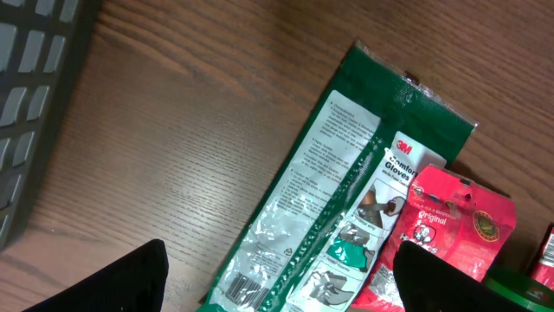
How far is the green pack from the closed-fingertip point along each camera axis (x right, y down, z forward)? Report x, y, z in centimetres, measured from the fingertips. (9.6, -5.7, 15.9)
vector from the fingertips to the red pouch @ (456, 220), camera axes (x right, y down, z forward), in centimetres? (16.2, 2.4, 15.4)
